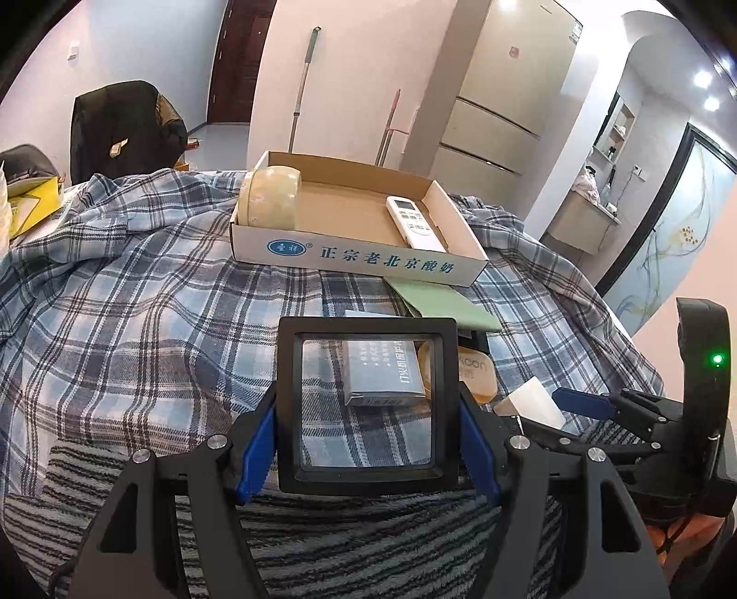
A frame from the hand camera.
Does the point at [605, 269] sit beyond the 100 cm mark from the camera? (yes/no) Yes.
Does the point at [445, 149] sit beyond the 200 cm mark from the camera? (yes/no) No.
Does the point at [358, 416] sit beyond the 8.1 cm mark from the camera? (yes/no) Yes.
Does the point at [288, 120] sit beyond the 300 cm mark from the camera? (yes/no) No.
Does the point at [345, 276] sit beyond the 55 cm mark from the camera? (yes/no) No.
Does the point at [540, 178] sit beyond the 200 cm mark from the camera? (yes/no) No.
